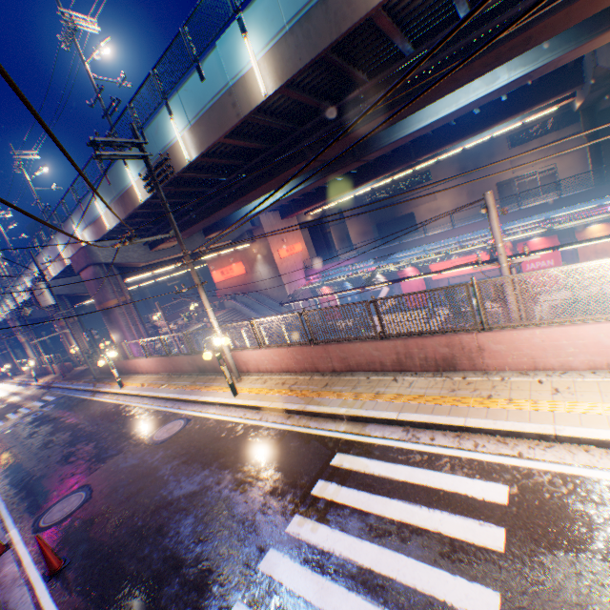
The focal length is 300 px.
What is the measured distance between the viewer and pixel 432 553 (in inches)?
163

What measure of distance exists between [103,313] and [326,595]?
85.1 ft

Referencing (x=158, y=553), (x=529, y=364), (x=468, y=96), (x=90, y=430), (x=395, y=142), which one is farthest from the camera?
(x=395, y=142)

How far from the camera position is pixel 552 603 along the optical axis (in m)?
3.28

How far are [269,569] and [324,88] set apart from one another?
1414cm

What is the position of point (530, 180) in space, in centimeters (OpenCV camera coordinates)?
(3012, -1662, 4075)

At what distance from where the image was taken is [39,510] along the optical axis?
28.1 ft

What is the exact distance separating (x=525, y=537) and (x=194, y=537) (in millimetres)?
5471

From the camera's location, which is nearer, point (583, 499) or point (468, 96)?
point (583, 499)

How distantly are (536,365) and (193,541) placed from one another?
25.6 ft

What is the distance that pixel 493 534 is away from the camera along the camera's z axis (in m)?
4.11

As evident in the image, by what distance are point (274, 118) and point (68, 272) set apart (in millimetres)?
27964

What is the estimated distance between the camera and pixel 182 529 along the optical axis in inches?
240

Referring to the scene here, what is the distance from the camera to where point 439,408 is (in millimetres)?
6594

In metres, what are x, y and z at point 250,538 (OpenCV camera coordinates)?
(-0.96, 4.10, 5.34)

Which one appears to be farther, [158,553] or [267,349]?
[267,349]

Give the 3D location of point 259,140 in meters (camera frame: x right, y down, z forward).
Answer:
(-2.13, -7.72, 14.33)

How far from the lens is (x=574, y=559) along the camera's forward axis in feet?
11.7

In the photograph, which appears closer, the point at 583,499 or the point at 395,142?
the point at 583,499

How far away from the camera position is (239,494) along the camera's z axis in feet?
21.3

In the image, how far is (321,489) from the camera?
585cm

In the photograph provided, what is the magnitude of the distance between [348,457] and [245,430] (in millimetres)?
3660

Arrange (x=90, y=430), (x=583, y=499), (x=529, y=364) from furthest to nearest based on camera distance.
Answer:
(x=90, y=430) > (x=529, y=364) > (x=583, y=499)
